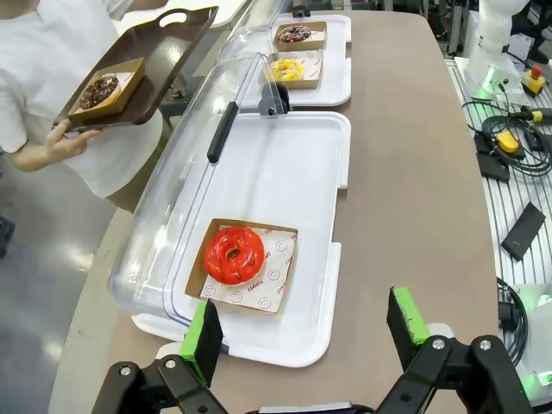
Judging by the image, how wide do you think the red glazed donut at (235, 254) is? 0.091 metres
